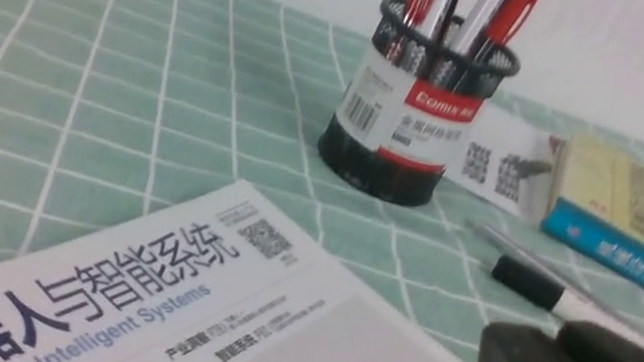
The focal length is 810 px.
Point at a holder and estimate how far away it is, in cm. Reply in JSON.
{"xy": [413, 98], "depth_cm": 47.0}
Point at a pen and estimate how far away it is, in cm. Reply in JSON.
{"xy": [517, 275], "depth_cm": 46.9}
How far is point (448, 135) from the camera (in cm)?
48.2
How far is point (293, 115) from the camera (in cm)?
56.7
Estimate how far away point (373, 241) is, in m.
0.456
